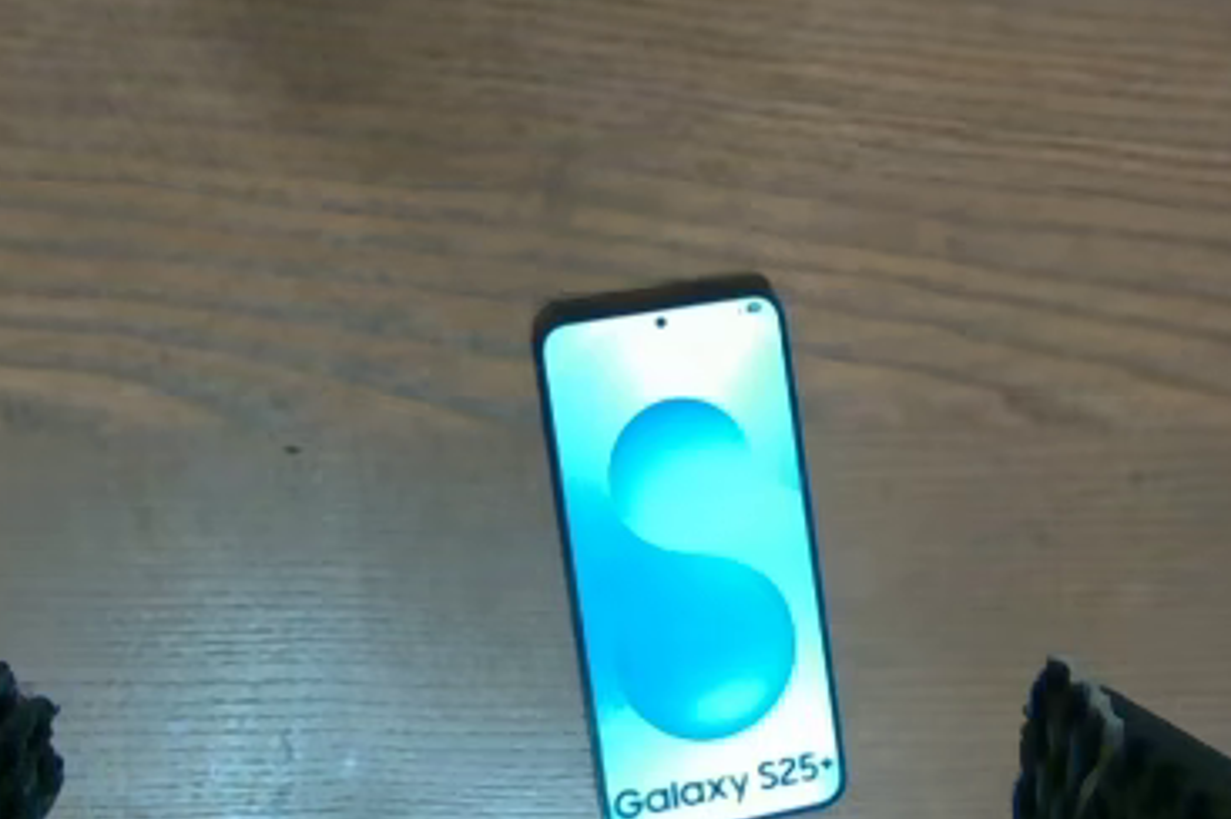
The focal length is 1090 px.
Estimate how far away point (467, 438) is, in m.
0.319
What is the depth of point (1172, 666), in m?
0.354
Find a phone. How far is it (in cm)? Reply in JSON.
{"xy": [682, 495], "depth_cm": 31.9}
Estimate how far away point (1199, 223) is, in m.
0.355
